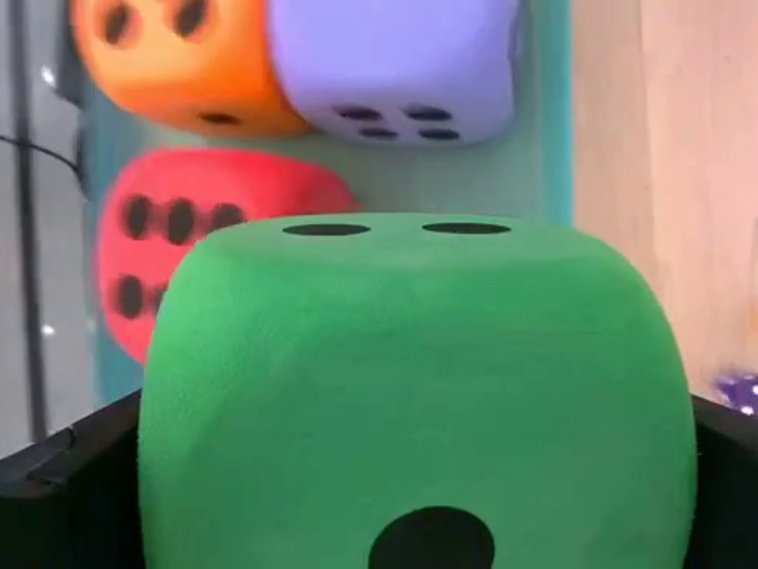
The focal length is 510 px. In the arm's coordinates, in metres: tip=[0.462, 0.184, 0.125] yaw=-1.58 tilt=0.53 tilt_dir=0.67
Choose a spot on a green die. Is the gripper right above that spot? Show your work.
Green die: at (417, 400)
Going straight down, the gripper lands at: (397, 378)
Offset right in the image ≈ 0.016 m
Offset up in the image ≈ 0.003 m
Image right, in the arm's axes = (cos(yaw), sin(yaw)) = (cos(-1.58), sin(-1.58)) = (-0.009, -1.000)
Image up, in the arm's axes = (-sin(yaw), cos(yaw)) = (1.000, -0.009)
Move = offset right · image right + offset up · image up = 0.016 · (-0.009, -1.000) + 0.003 · (1.000, -0.009) = (0.003, -0.016) m
Target = tip + move = (0.462, 0.184) + (0.003, -0.016) = (0.465, 0.168) m
Length of the move = √(0.003² + (-0.016)²) = 0.016 m
Lined up (within 0.02 m)? 0.016 < 0.02, so yes
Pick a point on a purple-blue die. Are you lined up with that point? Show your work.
Purple-blue die: at (744, 389)
Going straight down, the gripper lands at: (397, 378)
Offset right in the image ≈ 0.096 m
Offset up in the image ≈ -0.012 m
Image right, in the arm's axes = (cos(yaw), sin(yaw)) = (cos(-1.58), sin(-1.58)) = (-0.009, -1.000)
Image up, in the arm's axes = (-sin(yaw), cos(yaw)) = (1.000, -0.009)
Move = offset right · image right + offset up · image up = 0.096 · (-0.009, -1.000) + (-0.012) · (1.000, -0.009) = (-0.013, -0.096) m
Target = tip + move = (0.462, 0.184) + (-0.013, -0.096) = (0.449, 0.088) m
Length of the move = √((-0.013)² + (-0.096)²) = 0.097 m
Lined up (within 0.02 m)? 0.097 ≥ 0.02, so no
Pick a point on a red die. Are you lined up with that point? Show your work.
Red die: at (185, 192)
Going straight down, the gripper lands at: (397, 378)
Offset right in the image ≈ -0.082 m
Offset up in the image ≈ 0.056 m
Image right, in the arm's axes = (cos(yaw), sin(yaw)) = (cos(-1.58), sin(-1.58)) = (-0.009, -1.000)
Image up, in the arm's axes = (-sin(yaw), cos(yaw)) = (1.000, -0.009)
Move = offset right · image right + offset up · image up = -0.082 · (-0.009, -1.000) + 0.056 · (1.000, -0.009) = (0.057, 0.081) m
Target = tip + move = (0.462, 0.184) + (0.057, 0.081) = (0.519, 0.265) m
Length of the move = √(0.057² + 0.081²) = 0.099 m
Lined up (within 0.02 m)? 0.099 ≥ 0.02, so no
